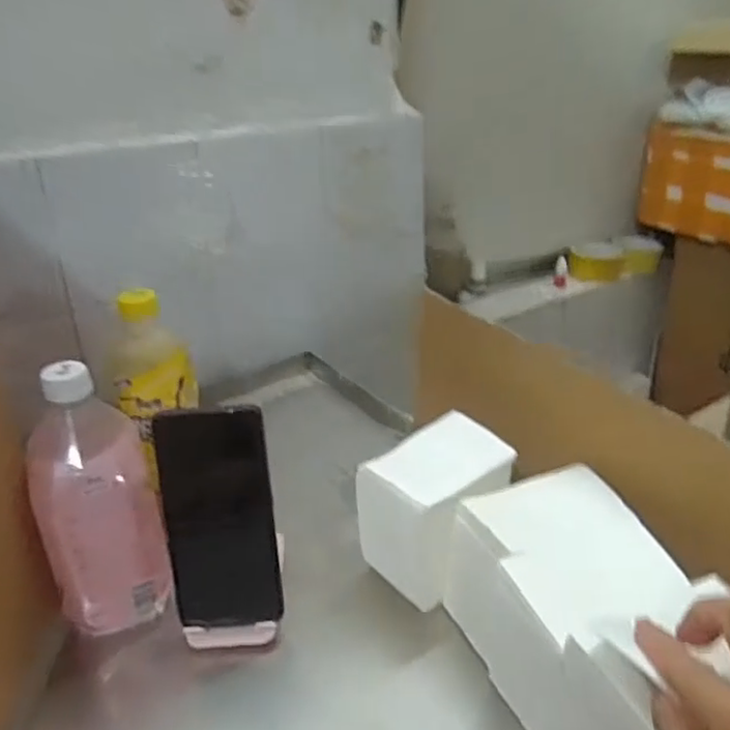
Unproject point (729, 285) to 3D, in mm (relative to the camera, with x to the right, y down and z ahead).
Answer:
(600, -132, 1131)

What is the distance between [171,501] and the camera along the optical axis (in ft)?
1.564

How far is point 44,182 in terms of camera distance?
0.627 meters

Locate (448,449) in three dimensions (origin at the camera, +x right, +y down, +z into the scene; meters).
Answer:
(0.063, 0.064, 0.518)

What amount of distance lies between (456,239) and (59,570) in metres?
0.759

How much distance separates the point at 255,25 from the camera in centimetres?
69.5

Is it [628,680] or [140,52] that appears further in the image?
[140,52]

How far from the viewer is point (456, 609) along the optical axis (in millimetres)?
504

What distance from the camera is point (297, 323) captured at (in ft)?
2.716

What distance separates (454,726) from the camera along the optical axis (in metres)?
0.437

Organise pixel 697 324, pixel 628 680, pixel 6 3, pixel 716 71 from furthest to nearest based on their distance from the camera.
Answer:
pixel 697 324
pixel 716 71
pixel 6 3
pixel 628 680

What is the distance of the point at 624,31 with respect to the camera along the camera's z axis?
1.469 meters

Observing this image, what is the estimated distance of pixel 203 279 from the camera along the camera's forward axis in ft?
2.451

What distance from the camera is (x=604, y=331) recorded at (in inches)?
48.12

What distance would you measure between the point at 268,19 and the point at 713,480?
59.9 centimetres

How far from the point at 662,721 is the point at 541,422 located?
0.242m

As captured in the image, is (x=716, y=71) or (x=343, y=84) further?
(x=716, y=71)

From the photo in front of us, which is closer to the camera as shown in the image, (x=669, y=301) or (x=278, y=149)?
(x=278, y=149)

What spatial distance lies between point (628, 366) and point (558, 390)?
0.861 meters

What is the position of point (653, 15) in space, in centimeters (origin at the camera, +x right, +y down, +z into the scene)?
(60.6, -73.5, 143.1)

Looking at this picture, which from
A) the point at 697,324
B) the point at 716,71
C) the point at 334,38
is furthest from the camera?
the point at 697,324

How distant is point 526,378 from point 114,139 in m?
0.437

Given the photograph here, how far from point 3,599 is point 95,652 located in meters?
0.087
